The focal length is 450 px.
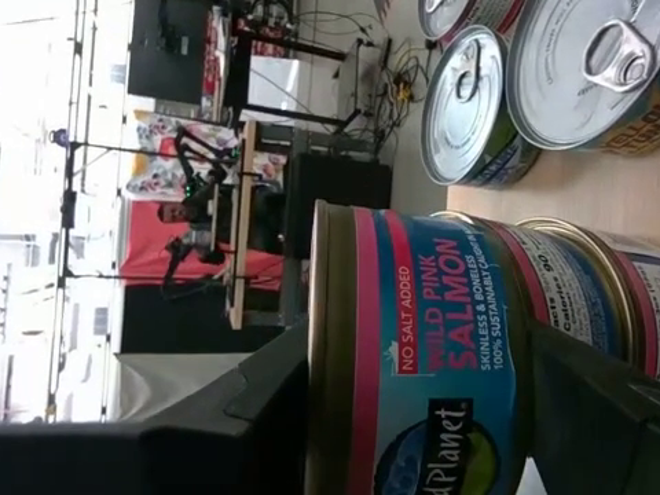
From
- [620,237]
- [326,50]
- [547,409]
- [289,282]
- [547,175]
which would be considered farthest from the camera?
[326,50]

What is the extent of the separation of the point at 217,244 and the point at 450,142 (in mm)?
2704

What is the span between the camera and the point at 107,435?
0.120ft

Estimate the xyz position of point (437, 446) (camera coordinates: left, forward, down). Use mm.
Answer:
(-20, 79, 36)

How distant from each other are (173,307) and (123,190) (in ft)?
4.037

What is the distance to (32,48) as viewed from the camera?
3.908 meters

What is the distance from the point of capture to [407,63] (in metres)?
2.488

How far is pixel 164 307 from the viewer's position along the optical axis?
4613 millimetres

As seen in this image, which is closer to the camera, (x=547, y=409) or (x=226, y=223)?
(x=547, y=409)

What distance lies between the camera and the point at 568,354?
75 millimetres

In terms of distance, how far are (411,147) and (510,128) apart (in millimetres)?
2229

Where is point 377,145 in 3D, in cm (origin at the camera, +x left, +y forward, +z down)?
(-31.1, 285.3, -65.7)

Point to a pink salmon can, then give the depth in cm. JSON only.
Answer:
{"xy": [443, 345], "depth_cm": 8.2}

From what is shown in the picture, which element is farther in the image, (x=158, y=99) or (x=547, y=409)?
(x=158, y=99)

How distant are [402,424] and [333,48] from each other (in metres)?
3.810

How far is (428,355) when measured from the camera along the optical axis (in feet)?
0.266

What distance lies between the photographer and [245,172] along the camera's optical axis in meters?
2.669

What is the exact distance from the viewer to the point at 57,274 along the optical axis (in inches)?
157.23
